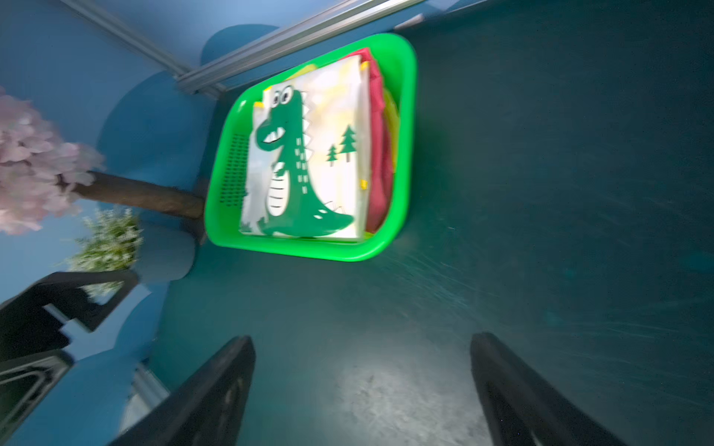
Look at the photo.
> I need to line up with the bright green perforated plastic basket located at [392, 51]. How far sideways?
I'd say 4.4 centimetres to the right.
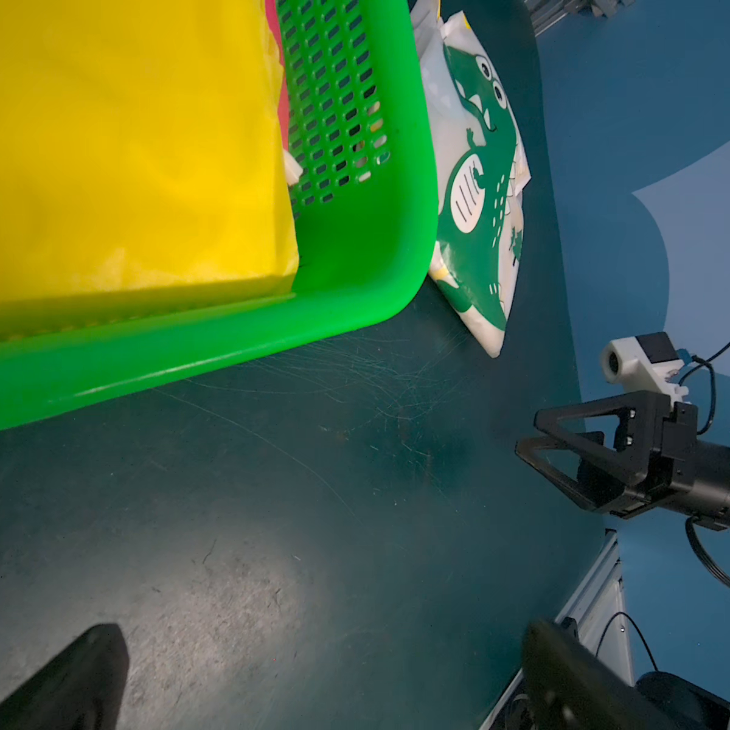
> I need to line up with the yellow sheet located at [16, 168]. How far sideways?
I'd say 8.0 centimetres to the left.
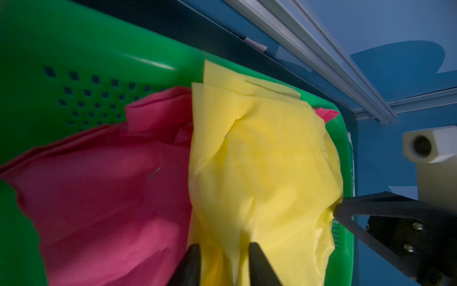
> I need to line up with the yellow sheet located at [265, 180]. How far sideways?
I'd say 2.3 centimetres to the right.
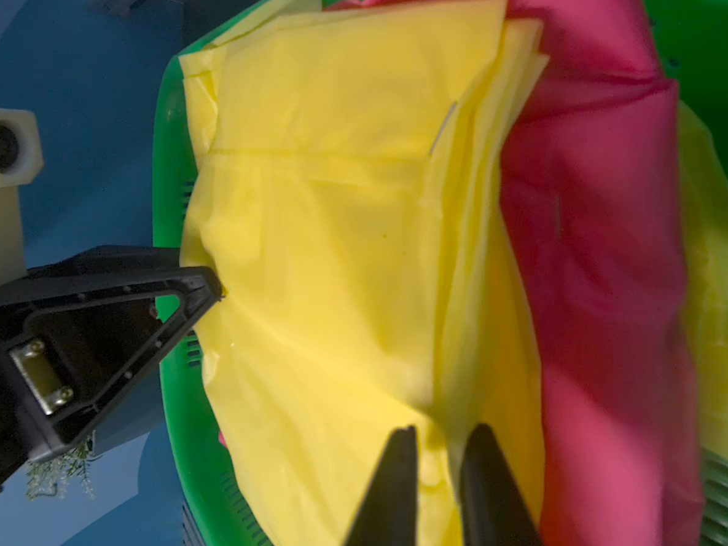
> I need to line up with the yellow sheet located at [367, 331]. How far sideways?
I'd say 1.5 centimetres to the left.
